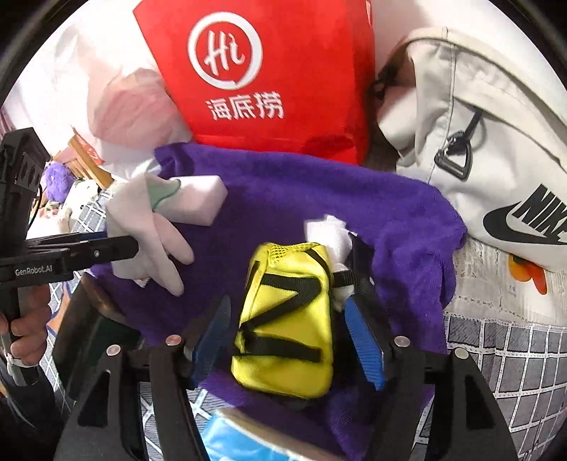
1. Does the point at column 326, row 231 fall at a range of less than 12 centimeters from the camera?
no
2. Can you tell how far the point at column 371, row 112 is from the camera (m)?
Maybe 0.185 meters.
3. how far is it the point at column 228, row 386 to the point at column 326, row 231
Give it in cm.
Approximately 14.0 centimeters.
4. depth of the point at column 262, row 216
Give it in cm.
I'd say 21.5 centimeters.
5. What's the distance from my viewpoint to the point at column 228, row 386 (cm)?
It's 11.0 centimeters away.
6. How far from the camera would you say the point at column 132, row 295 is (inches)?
That's 6.8 inches.
